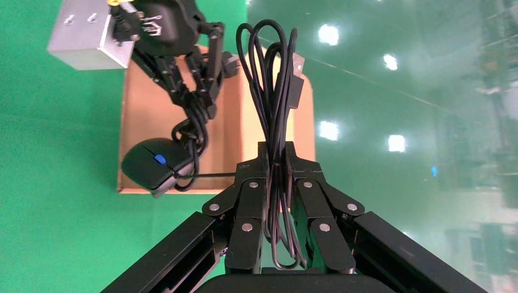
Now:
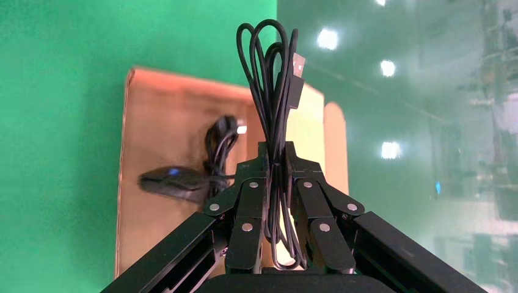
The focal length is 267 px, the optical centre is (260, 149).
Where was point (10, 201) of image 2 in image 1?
[46, 130]
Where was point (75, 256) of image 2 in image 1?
[91, 173]
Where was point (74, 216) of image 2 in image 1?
[90, 145]
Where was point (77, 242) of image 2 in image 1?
[92, 164]
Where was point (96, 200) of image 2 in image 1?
[105, 135]
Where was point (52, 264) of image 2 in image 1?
[75, 177]
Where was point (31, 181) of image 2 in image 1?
[60, 118]
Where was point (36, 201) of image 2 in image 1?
[64, 132]
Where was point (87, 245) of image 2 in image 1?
[99, 166]
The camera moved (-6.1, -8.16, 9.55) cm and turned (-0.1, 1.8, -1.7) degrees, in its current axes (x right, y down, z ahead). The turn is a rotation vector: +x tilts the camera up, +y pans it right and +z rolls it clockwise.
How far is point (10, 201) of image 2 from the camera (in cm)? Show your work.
Match in image 1: (46, 130)
Lens distortion: small
Without the rotation = (46, 130) rotated by (0.1, -1.8, 1.7) degrees = (33, 122)
Shift in y = 122 - 201 = -79 px
Pixels from centre = 122 - 149 = -27 px
Depth = (focal length · move down - pixels from centre · move ahead) / shift = (267 · (-8.16) - (-27) · 9.55) / (-79) = (-2178.72 - (-257.85)) / (-79) = -1920.87 / (-79) = 24.3 cm
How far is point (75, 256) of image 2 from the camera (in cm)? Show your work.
Match in image 1: (91, 173)
Lens distortion: small
Without the rotation = (91, 173) rotated by (0.1, -1.8, 1.7) degrees = (78, 168)
Shift in y = 168 - 256 = -88 px
Pixels from centre = 168 - 149 = 19 px
Depth = (focal length · move down - pixels from centre · move ahead) / shift = (267 · (-8.16) - 19 · 9.55) / (-88) = (-2178.72 - 181.45) / (-88) = -2360.17 / (-88) = 26.8 cm
